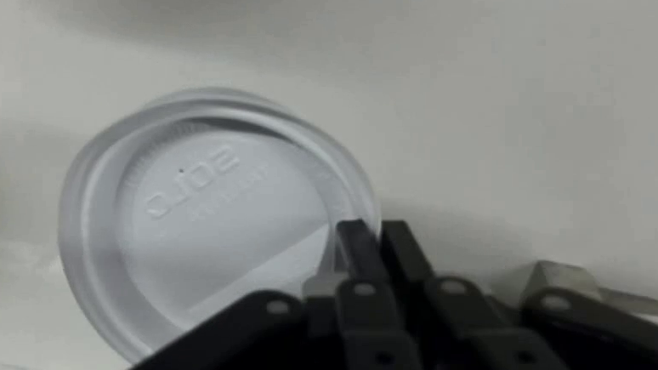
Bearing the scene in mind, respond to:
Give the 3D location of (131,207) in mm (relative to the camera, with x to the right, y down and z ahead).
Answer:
(-61, 7, 187)

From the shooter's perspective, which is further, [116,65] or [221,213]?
[116,65]

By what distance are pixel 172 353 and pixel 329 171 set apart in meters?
0.090

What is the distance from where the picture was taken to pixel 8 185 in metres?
0.326

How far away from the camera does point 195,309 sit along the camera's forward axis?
20.0 centimetres

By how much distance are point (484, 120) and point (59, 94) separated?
0.666 feet

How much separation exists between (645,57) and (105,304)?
232 mm

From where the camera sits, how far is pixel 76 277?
0.188 m

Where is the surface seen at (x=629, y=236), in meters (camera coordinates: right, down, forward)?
(0.141, 0.025, 0.313)

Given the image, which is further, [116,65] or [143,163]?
[116,65]

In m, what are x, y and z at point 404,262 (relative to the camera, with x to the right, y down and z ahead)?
(0.017, 0.018, 0.145)

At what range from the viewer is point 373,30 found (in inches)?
10.67

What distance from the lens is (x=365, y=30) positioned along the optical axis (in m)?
0.271

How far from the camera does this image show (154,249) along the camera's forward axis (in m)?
0.192

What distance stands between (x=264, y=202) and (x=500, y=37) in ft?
0.457

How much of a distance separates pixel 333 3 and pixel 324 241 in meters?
0.119

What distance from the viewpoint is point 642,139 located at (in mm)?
288

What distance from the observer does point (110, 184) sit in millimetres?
182

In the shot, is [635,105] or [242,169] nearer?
[242,169]

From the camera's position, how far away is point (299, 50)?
0.277 m
